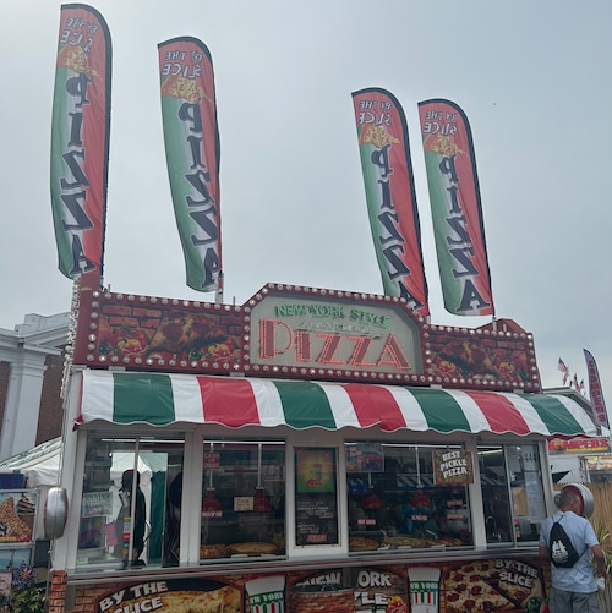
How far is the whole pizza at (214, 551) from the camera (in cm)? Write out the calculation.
Endpoints: (200, 552), (228, 550)
Actual size ≈ 37.0 cm
Size in pixels = √((228 - 200)² + (552 - 550)²) = 28 px
Focal length ≈ 560 px
Depth = focal length · actual size / size in pixels = 560 · 37.0 / 28 = 740.0 cm
